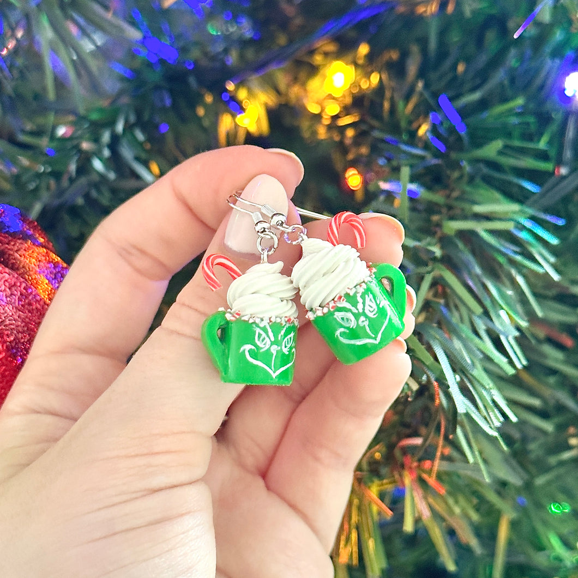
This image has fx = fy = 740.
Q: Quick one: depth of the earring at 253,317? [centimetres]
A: 14.7 centimetres
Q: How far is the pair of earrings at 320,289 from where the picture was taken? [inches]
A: 5.9 inches
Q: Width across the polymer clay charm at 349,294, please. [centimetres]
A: 2.0 centimetres
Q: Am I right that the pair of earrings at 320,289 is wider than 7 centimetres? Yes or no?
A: No
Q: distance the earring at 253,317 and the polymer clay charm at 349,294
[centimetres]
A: 2.0 centimetres
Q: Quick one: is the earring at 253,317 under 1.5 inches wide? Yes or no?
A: Yes
